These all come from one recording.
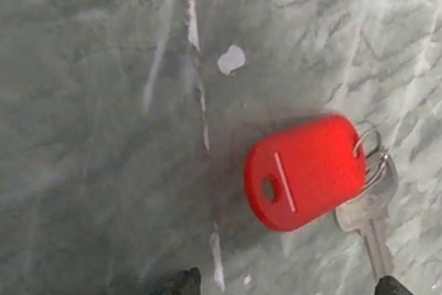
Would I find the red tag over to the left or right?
right
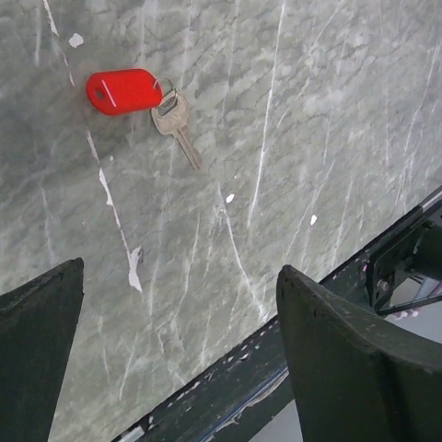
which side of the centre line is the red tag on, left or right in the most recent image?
left
